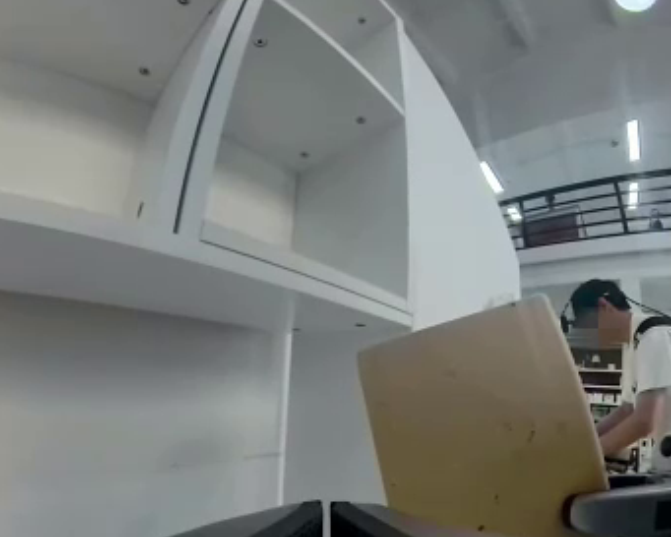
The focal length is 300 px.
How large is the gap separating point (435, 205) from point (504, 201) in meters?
4.049

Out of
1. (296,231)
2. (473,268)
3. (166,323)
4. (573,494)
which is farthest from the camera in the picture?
(473,268)

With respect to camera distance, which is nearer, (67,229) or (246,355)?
(67,229)

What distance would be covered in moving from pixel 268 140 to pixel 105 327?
394 millimetres

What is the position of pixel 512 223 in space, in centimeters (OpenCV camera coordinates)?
(256.3, -76.5, 413.2)

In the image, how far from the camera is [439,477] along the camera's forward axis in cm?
16.4

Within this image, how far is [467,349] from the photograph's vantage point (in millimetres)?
201

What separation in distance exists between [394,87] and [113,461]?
713 millimetres

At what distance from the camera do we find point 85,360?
0.987ft

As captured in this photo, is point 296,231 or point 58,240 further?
point 296,231

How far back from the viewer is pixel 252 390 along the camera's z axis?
0.464 meters

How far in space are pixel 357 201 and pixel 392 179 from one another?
0.214 feet

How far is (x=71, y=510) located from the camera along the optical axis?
0.219m

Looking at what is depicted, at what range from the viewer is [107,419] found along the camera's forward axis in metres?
0.297

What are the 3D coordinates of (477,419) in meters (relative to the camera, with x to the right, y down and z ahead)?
(0.100, 0.099, 0.175)

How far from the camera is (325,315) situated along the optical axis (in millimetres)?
338

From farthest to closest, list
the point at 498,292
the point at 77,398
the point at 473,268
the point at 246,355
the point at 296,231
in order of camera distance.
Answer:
the point at 498,292, the point at 473,268, the point at 296,231, the point at 246,355, the point at 77,398

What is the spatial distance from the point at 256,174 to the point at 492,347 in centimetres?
48.3

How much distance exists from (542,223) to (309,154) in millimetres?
4401

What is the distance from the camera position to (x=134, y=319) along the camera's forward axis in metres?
0.360

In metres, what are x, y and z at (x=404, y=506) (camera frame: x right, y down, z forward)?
(0.051, 0.164, 0.162)

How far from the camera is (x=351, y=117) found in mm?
466
